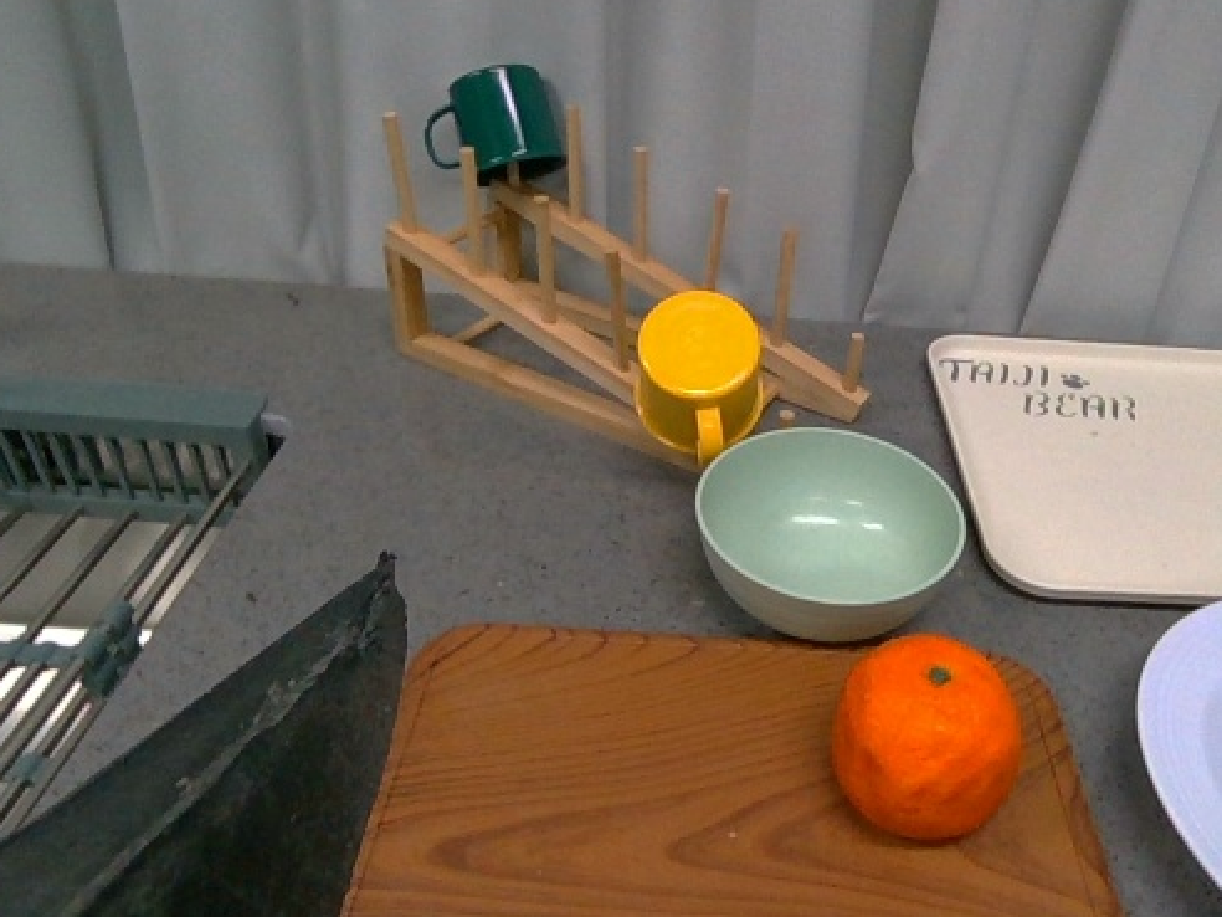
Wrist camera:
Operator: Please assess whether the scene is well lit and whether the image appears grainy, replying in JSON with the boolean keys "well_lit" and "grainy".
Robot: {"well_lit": true, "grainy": true}
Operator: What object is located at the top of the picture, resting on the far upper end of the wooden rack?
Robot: It is a green mug with a handle.
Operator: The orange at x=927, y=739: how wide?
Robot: 7.4 centimetres
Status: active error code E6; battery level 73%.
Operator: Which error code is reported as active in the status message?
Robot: Error code E6.
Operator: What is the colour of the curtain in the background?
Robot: The curtain is light grey.
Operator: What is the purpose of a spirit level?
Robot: A spirit level is used to check whether a surface is perfectly horizontal or vertical.
